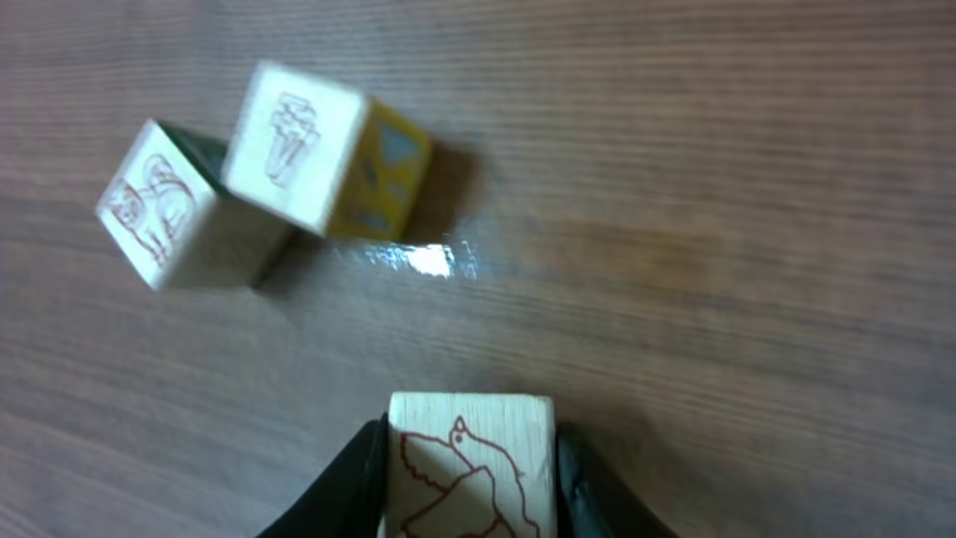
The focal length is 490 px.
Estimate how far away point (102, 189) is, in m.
0.17
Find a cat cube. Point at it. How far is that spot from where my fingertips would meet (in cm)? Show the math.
Where the fingertips would meet: at (472, 446), depth ≈ 9.5 cm
Cat cube: at (326, 162), depth ≈ 9.8 cm
Forward = object depth - fingertip depth = 9.8 - 9.5 = 0.3 cm
Right of the fingertips ≈ -3.0 cm
Down from the fingertips ≈ -5.6 cm
Distance = sqrt(forward^2 + right^2 + down^2) = sqrt(0.3^2 + (-3.0)^2 + (-5.6)^2) = 6.4 cm
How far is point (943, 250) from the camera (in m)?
0.09
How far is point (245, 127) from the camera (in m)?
0.11
